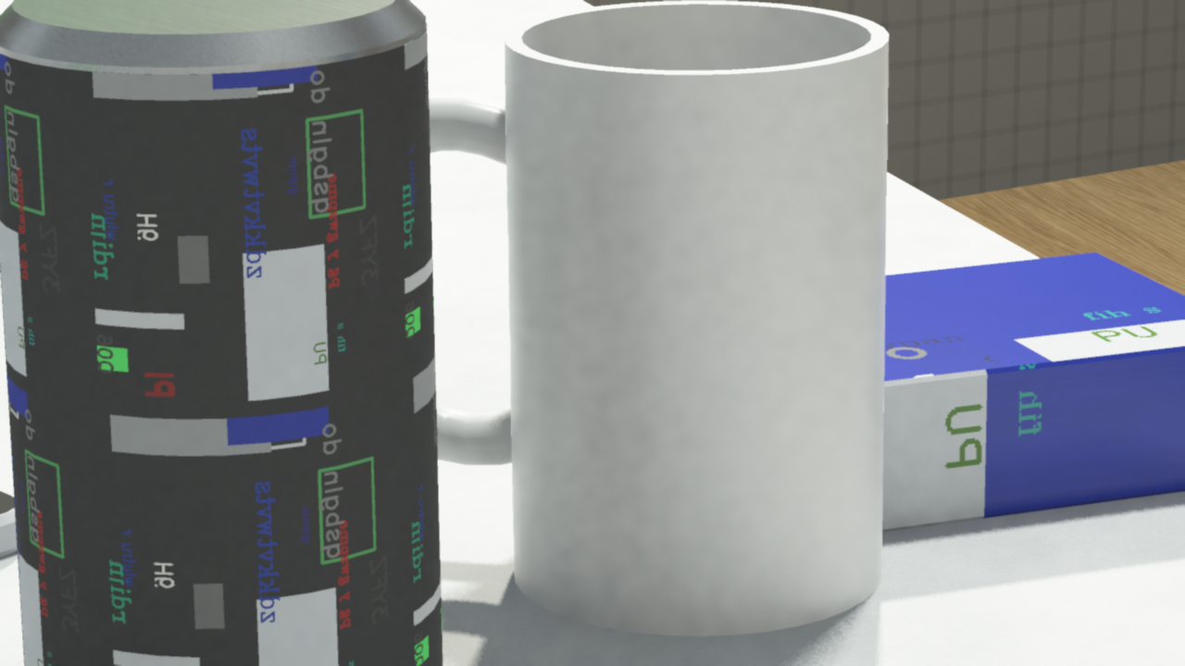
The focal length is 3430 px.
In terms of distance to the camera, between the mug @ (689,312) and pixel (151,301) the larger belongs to the mug @ (689,312).
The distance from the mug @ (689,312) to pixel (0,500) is 15 cm.
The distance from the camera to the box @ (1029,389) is 65 cm.
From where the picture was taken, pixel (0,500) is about 65 cm away.
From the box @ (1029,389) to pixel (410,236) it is 18 cm.
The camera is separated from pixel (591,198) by 58 cm.
